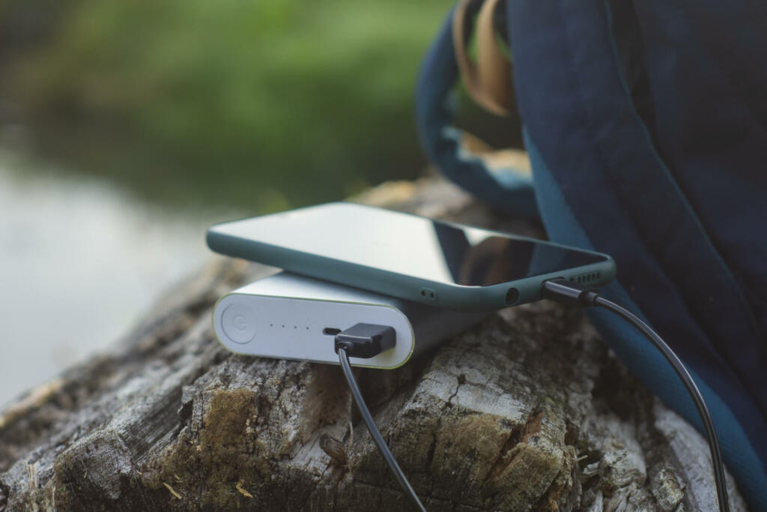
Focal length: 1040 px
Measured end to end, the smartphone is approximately 15 cm.
